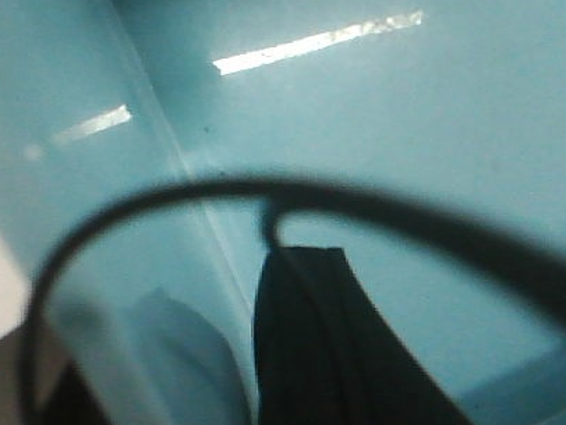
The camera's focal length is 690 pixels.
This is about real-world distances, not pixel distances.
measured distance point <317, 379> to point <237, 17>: 10.8 centimeters.
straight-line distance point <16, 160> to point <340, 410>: 12.4 centimeters.
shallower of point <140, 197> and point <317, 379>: Point <317, 379>.
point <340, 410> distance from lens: 7.8 centimeters.
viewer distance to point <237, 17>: 16.7 centimeters.
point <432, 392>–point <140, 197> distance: 10.2 centimeters.
